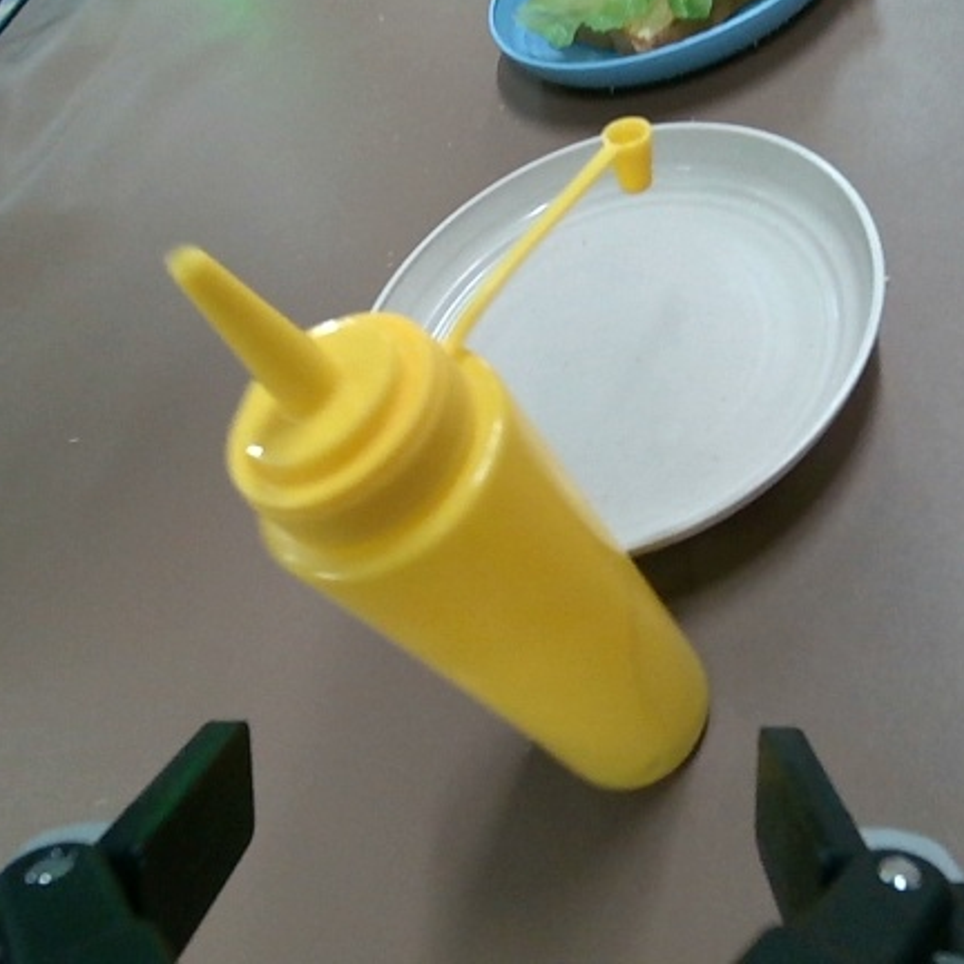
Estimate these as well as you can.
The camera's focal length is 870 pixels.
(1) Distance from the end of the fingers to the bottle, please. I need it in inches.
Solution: Around 2.1in
